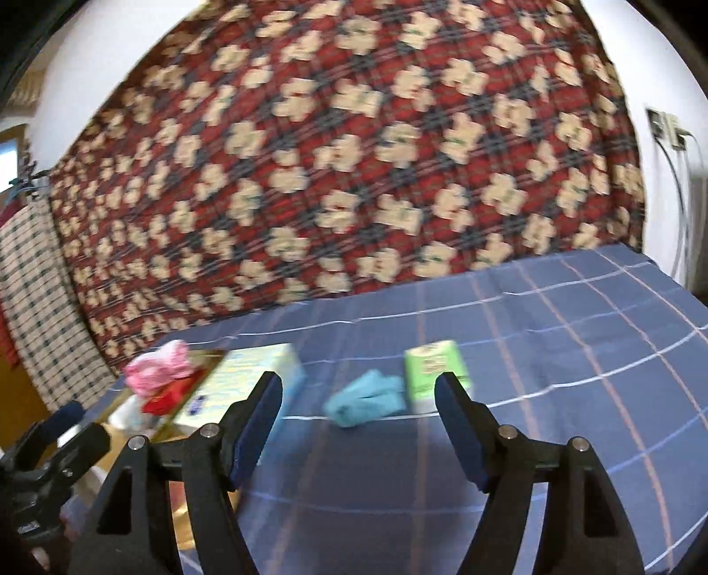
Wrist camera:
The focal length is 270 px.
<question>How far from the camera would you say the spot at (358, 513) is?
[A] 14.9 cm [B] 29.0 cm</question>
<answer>A</answer>
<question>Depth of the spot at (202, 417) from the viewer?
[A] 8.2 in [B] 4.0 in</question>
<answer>A</answer>
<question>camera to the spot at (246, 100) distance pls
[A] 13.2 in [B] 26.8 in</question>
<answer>A</answer>
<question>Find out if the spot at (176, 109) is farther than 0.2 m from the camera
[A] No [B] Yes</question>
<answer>B</answer>
